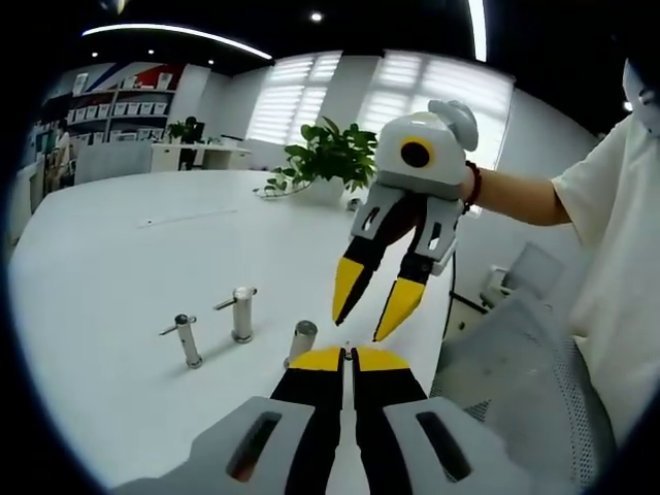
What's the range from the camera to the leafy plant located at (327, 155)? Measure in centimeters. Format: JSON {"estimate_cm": 76.6}
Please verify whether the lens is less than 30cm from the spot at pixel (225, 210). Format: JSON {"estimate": false}
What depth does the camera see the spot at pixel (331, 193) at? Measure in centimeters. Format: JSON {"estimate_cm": 83.4}
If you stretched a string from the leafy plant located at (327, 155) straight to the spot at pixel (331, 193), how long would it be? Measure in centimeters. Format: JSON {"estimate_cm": 15.2}
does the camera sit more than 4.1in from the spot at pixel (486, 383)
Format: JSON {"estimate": true}
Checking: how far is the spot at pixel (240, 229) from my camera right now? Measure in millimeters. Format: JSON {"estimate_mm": 451}
